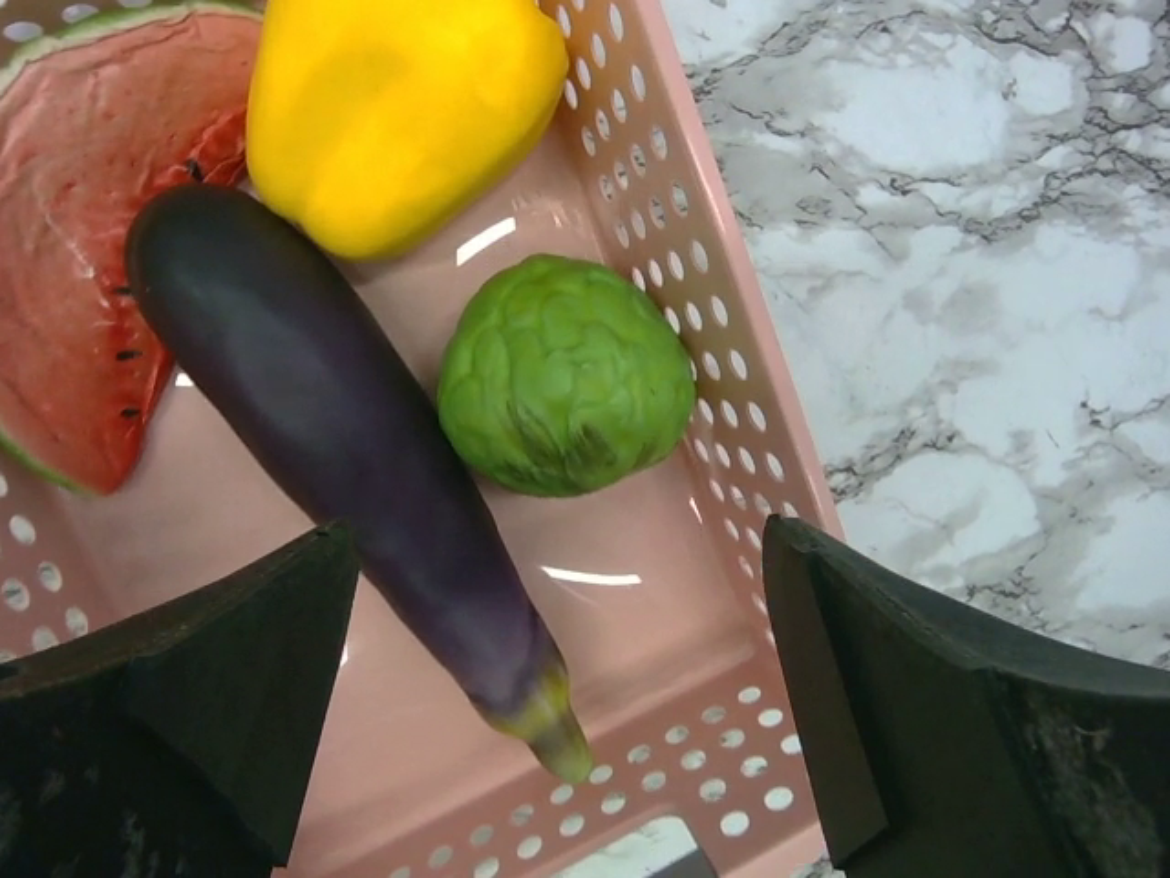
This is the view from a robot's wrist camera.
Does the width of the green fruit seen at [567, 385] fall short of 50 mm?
no
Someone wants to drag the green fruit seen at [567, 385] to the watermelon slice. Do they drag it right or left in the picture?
left
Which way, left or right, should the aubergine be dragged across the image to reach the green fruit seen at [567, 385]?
right
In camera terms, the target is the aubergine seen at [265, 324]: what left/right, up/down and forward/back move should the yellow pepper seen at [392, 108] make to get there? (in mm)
left: 35 mm, down: 51 mm, forward: 10 mm
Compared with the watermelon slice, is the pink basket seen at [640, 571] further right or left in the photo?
right
